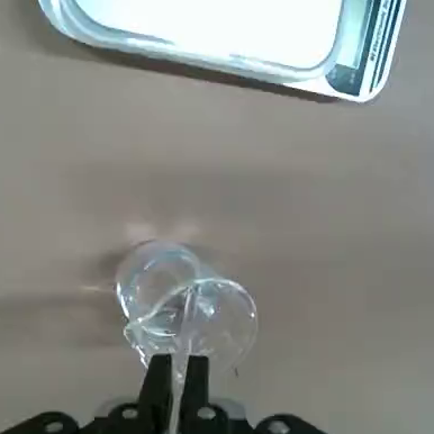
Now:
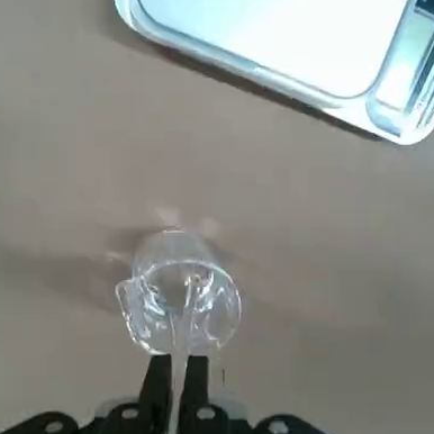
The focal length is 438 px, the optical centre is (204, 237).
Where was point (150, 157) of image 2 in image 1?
[111, 173]
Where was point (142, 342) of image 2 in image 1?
hidden
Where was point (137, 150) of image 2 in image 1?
[95, 168]
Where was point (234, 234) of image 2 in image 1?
[215, 230]
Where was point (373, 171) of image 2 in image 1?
[335, 133]
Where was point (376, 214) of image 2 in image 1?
[343, 175]
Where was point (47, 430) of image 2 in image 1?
on the gripper
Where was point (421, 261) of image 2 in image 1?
[389, 209]
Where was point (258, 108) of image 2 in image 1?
[213, 94]
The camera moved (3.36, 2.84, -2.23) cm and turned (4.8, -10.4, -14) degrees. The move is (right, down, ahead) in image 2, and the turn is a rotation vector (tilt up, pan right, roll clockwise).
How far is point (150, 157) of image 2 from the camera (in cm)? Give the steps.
Match in image 1: (111, 173)
Lens distortion: small
Without the rotation = (111, 173) rotated by (-4.8, 10.4, 14) degrees = (205, 200)
Parallax in x = 205 - 150 = 55 px
Pixels from centre = 205 - 204 = 1 px
Depth = (focal length × move right - pixels from centre × move ahead) / parallax = (438 × 3.36 - 1 × (-2.23)) / 55 = (1471.68 - (-2.23)) / 55 = 1473.91 / 55 = 26.8 cm
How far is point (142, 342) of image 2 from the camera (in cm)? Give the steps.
Match in image 1: hidden, so can't triangulate
Estimated depth ≈ 22.0 cm
